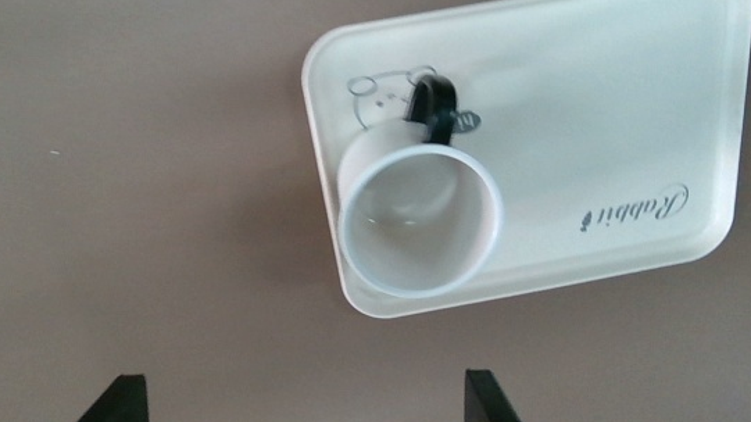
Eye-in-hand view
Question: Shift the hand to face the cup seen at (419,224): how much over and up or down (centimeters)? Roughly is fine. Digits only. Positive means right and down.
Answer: (7, -1)

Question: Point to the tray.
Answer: (618,93)

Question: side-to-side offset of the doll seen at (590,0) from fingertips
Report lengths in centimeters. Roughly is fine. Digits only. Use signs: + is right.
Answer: Not in frame

